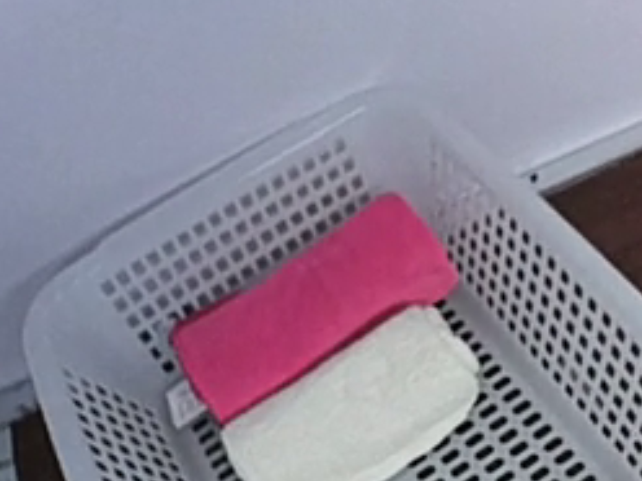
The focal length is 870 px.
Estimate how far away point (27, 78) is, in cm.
41.0
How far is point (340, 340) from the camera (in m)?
0.45
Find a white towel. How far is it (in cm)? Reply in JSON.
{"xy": [392, 394], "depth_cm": 43.1}
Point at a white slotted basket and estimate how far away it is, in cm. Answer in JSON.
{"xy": [609, 456], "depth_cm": 42.0}
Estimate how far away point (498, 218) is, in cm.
44.2
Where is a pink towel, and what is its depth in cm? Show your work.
Pixel: (381, 265)
Endpoints: (187, 376), (434, 235)
Size in pixels = sqrt((434 - 187)^2 + (376 - 235)^2) = 284 px
Physical size ≈ 15.4 cm
Distance = focal length * physical size / size in pixels = 870 * 15.4 / 284 = 47.2 cm
